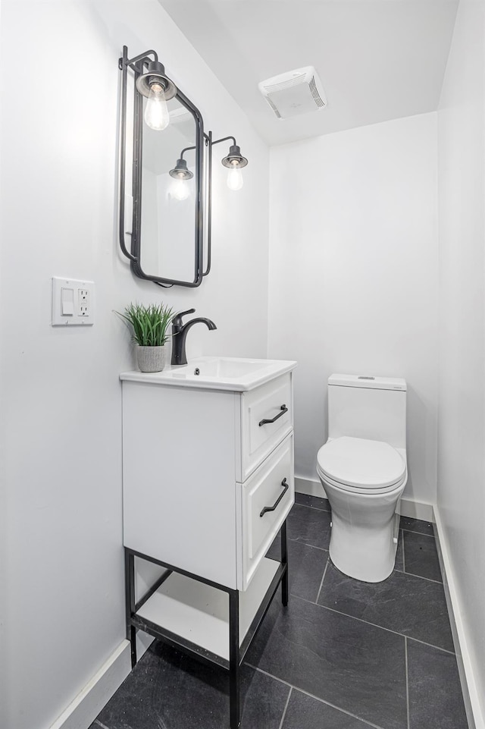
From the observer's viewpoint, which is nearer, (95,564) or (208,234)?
(95,564)

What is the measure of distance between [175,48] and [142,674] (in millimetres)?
2280

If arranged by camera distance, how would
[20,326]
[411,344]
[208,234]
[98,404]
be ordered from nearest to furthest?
[20,326]
[98,404]
[208,234]
[411,344]

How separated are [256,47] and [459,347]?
4.98 feet

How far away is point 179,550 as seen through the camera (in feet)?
3.44

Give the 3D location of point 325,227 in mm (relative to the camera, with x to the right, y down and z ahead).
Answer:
(528, -873, 2180)

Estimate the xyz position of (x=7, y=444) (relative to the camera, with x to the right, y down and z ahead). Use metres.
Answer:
(-0.53, 0.18, 0.78)

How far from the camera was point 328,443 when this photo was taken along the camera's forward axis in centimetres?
186

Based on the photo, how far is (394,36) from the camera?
4.67 ft

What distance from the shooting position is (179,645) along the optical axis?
1.06 meters

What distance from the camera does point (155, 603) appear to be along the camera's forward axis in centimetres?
119

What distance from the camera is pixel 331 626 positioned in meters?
1.31

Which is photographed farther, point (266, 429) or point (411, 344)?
point (411, 344)

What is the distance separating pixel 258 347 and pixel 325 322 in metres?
0.46

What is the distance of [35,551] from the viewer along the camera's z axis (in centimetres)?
85

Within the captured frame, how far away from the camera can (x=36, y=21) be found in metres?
0.82

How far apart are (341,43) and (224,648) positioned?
231 centimetres

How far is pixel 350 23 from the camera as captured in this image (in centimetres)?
136

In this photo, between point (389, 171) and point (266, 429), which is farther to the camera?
point (389, 171)

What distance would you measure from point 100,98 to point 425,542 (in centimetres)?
233

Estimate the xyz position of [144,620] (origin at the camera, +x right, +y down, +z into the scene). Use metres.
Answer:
(-0.32, 0.84, 1.13)

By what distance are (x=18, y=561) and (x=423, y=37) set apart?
2.32 metres

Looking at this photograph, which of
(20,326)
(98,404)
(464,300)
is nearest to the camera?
(20,326)
